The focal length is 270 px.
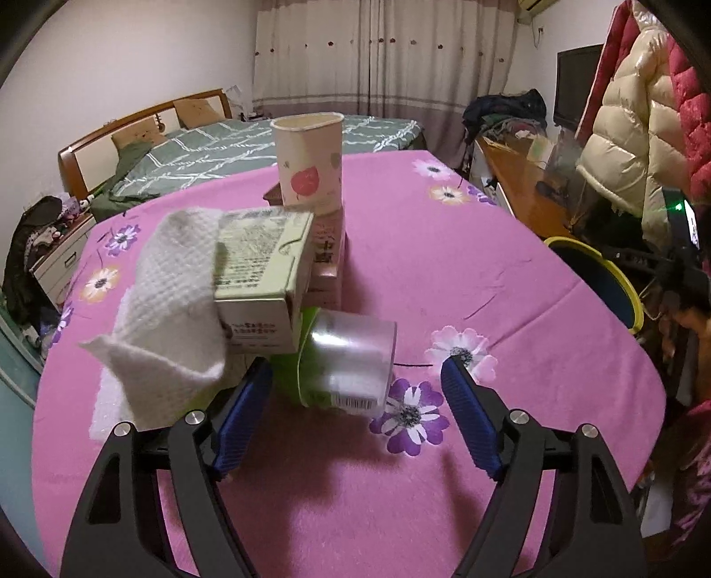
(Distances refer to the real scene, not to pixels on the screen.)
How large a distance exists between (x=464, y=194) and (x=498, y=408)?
0.377m

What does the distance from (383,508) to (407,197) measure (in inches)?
13.88

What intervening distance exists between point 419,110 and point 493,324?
3.011 m

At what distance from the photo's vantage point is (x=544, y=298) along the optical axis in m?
0.219

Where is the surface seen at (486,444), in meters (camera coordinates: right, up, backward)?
(0.038, -0.044, -0.064)

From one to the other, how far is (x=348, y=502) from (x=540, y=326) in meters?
0.199

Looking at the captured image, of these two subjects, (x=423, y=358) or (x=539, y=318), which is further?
(x=539, y=318)

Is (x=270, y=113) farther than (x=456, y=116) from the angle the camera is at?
Yes

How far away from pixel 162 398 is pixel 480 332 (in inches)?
7.94

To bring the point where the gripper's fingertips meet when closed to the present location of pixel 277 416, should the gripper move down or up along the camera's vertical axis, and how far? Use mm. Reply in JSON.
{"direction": "down", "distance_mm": 38}

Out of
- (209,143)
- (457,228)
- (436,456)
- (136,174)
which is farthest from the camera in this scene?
(209,143)

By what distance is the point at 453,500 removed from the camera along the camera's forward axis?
10.9 centimetres

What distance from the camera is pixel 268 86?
255.3cm

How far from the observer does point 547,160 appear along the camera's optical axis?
1228mm

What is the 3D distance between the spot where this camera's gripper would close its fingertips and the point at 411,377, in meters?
0.056

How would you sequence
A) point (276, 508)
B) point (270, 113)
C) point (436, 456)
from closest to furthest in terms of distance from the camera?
point (276, 508), point (436, 456), point (270, 113)

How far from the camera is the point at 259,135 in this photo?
1643 mm

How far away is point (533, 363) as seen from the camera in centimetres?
16.9

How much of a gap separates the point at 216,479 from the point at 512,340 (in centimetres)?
20.7

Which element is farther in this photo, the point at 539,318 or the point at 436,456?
the point at 539,318

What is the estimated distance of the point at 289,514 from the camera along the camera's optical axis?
0.105 meters

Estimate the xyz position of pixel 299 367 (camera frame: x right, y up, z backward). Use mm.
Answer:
(-23, -32, -114)

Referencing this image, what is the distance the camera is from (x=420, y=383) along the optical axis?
0.537 ft

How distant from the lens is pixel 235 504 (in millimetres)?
104

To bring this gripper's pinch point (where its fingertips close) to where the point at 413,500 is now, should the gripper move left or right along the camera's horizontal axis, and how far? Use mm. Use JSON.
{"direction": "right", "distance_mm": 32}

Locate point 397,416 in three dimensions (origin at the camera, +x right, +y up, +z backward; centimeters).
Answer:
(2.6, -7.2, -14.9)

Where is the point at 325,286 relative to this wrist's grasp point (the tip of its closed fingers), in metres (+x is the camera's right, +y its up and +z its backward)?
(-0.019, 0.040, -0.056)
